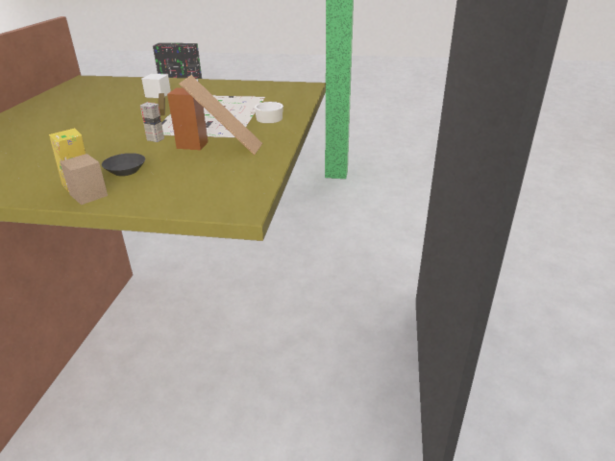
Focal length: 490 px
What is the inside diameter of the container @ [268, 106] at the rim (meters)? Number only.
0.060

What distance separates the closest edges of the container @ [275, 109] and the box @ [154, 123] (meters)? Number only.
0.223

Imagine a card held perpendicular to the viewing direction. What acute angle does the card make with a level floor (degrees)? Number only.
58

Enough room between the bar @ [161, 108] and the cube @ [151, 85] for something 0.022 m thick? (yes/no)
No.

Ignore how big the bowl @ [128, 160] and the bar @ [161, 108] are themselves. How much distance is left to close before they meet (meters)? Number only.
0.278

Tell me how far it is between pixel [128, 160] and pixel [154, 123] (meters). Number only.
0.122

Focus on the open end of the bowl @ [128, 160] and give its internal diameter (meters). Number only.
0.078

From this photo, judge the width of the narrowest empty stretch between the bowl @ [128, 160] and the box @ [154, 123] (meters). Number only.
0.105

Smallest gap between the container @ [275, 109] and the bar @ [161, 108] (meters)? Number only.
0.232

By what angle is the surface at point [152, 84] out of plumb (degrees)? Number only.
0

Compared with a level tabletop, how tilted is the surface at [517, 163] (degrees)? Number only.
90

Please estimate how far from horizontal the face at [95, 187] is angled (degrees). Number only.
90

